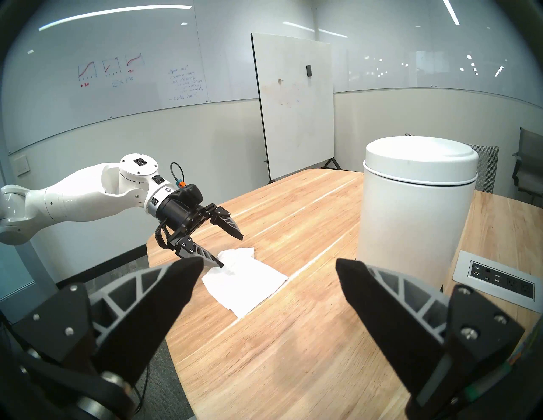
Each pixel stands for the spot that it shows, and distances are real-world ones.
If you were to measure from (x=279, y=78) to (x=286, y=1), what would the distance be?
1.178 m

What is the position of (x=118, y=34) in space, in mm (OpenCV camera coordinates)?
(-1164, -1331, 1240)

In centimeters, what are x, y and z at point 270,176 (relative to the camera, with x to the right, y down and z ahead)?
(2.7, -32.1, 232.4)

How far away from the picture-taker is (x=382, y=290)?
72 mm

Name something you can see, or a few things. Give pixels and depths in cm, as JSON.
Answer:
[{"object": "white tissue", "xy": [246, 278], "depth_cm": 44.9}]

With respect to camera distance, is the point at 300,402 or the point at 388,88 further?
the point at 388,88

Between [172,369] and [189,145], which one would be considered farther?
[189,145]

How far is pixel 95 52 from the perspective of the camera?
118.8 centimetres

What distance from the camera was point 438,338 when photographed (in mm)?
47

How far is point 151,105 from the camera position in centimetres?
159.0

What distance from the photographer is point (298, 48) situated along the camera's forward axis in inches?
80.72

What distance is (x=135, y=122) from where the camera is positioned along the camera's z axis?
1.550 meters

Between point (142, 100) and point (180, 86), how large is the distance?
0.354 m

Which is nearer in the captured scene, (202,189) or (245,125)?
(202,189)

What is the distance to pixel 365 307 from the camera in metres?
0.082

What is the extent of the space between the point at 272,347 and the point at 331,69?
3033mm

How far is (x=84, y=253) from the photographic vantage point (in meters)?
1.559

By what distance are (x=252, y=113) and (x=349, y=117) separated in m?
1.365
